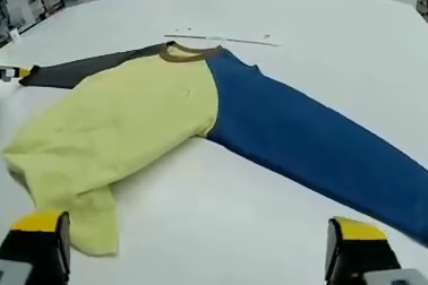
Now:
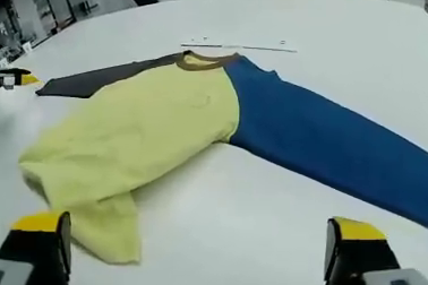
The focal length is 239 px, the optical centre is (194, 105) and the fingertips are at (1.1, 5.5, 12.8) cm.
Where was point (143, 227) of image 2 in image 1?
[120, 220]
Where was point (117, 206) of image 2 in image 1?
[95, 199]
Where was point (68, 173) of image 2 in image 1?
[50, 166]
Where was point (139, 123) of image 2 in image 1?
[120, 116]
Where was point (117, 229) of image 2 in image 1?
[96, 221]
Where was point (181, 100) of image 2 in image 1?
[162, 92]
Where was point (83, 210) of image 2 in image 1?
[64, 203]
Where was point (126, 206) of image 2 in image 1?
[104, 199]
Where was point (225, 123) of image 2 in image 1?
[204, 118]
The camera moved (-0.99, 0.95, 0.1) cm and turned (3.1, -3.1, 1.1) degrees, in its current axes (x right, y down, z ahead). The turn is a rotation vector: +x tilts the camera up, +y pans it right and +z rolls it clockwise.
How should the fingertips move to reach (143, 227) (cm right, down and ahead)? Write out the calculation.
Same point in image 1: (120, 220)
Lens distortion: too large to triangulate
Depth ≈ 21.0 cm
Right of the camera ≈ -5.0 cm
Down from the camera ≈ 12.0 cm
Offset = (right, down, depth) - fingertips = (-5.0, 12.0, 21.0) - (1.1, 5.5, 12.8) = (-6.1, 6.5, 8.2) cm
Is that point where the fingertips would close? no
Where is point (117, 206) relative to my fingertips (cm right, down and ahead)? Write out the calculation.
Same point in image 1: (95, 199)
Lens distortion: too large to triangulate
Depth ≈ 21.5 cm
Right of the camera ≈ -7.7 cm
Down from the camera ≈ 10.0 cm
Offset = (right, down, depth) - fingertips = (-7.7, 10.0, 21.5) - (1.1, 5.5, 12.8) = (-8.8, 4.5, 8.7) cm
Is that point where the fingertips would close? no
